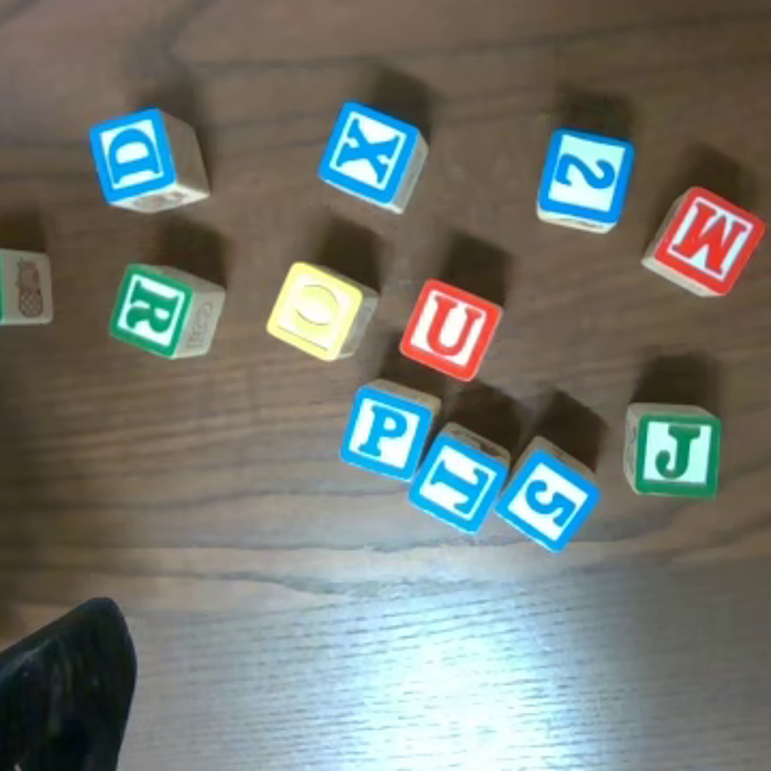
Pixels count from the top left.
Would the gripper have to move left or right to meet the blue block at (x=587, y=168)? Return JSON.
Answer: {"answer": "right"}
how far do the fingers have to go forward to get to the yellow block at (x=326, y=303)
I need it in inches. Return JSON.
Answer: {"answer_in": 7.1}
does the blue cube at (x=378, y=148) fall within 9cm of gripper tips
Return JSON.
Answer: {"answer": false}
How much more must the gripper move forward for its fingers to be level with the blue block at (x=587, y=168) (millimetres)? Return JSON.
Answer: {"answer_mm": 187}
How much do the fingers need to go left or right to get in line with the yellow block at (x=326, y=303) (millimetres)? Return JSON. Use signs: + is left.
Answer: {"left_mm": 52}
